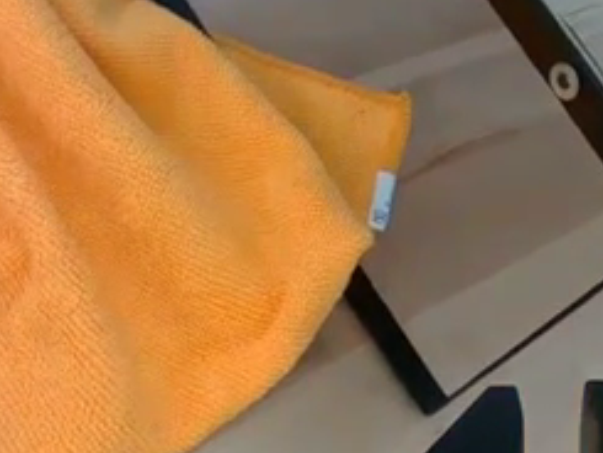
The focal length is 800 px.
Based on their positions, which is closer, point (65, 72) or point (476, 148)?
point (65, 72)

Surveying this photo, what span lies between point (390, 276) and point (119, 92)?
0.108 m

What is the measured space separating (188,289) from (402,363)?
0.074 m

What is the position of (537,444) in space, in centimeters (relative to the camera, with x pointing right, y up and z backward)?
(8.3, -7.7, -26.7)

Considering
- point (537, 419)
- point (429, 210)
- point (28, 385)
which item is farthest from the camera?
point (429, 210)

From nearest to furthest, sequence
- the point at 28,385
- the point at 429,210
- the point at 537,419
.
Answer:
1. the point at 28,385
2. the point at 537,419
3. the point at 429,210

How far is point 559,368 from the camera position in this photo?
282 mm

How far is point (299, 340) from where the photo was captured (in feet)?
0.808

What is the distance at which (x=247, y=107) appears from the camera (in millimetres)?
272

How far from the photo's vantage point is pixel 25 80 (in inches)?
10.39

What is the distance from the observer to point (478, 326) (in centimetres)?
28.2

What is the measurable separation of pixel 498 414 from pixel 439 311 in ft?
0.640

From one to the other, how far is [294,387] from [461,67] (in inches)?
6.09

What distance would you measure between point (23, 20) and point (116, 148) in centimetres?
4.7

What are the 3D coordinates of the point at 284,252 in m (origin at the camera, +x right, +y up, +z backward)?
(-0.004, -0.008, -0.254)

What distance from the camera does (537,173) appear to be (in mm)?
317

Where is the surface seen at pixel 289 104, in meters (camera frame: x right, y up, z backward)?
(-0.003, 0.043, -0.294)

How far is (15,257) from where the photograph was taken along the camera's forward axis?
24.8 cm

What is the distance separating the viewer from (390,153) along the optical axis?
287 mm

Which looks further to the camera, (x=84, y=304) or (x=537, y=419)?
(x=537, y=419)

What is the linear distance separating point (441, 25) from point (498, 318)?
0.131 meters

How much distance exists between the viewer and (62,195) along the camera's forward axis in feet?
0.854

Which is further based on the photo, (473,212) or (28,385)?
(473,212)
